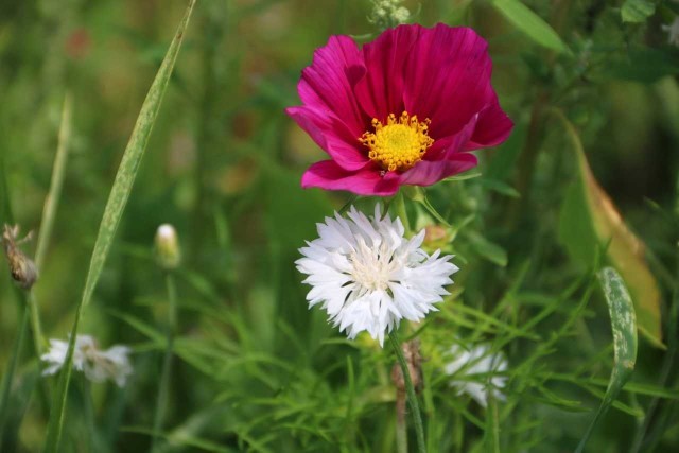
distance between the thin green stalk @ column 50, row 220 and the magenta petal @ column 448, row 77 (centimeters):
19
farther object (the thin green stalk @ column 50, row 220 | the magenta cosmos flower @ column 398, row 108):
thin green stalk
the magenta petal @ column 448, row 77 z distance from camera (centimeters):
40
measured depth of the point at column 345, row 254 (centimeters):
37
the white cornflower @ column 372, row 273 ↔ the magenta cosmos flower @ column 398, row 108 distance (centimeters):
6
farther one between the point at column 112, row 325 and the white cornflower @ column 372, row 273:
point at column 112, row 325
